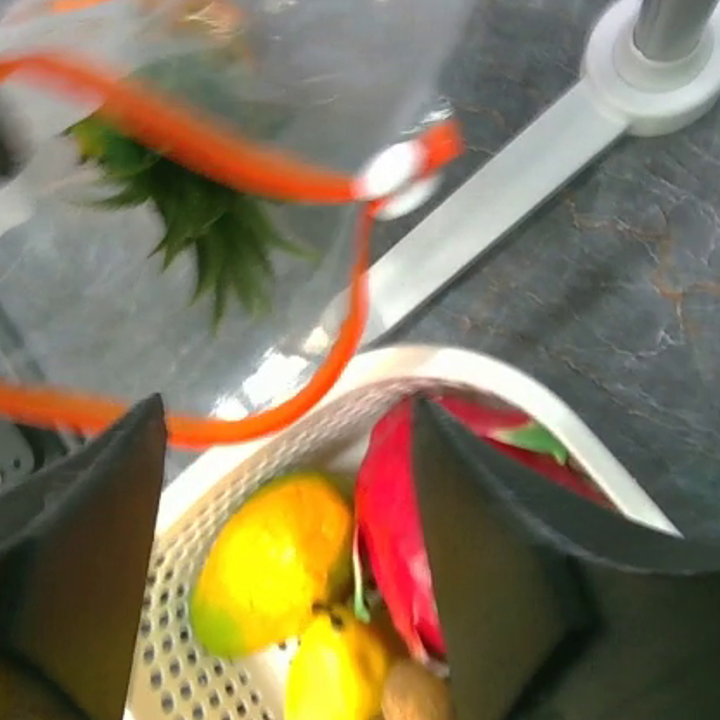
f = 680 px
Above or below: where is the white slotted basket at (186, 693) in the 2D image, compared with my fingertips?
below
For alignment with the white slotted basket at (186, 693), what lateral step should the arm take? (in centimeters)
5.2 centimetres left
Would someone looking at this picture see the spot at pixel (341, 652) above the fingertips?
no
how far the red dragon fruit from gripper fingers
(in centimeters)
12.7 centimetres
